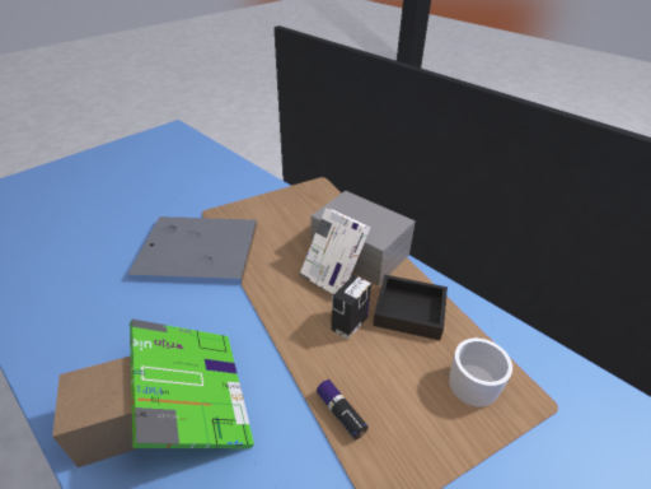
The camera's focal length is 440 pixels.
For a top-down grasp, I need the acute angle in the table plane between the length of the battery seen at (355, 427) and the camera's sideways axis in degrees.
54
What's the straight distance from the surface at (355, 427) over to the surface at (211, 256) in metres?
0.35
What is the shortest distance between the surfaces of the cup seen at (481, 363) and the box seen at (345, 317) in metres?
0.13
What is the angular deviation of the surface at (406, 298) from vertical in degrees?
89
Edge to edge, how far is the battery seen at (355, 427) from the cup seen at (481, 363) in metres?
0.12
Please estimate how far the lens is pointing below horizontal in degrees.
40
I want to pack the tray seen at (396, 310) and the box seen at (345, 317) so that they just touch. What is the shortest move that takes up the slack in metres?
0.01
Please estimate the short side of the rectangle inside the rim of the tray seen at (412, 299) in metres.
0.07
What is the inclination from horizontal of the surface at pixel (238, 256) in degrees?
1
